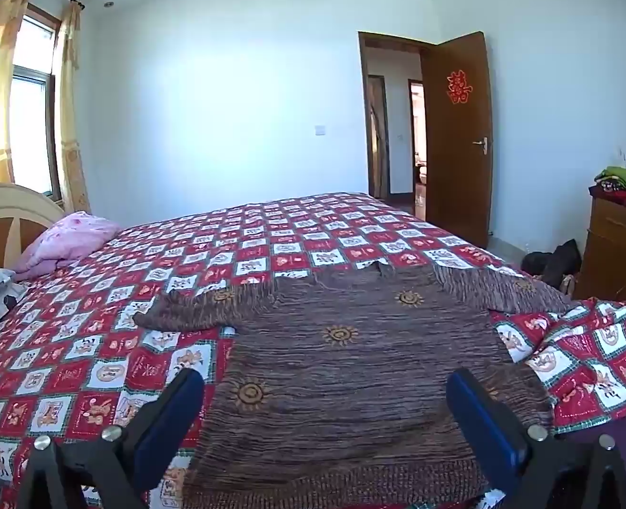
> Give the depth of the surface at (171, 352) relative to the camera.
41.9 cm.
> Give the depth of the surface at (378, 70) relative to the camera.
384.6 cm.
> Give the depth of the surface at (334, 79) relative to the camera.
236.2 cm.
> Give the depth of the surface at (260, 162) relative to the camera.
246.5 cm.
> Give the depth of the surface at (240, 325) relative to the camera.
46.6 cm.
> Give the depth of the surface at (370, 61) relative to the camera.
376.5 cm.
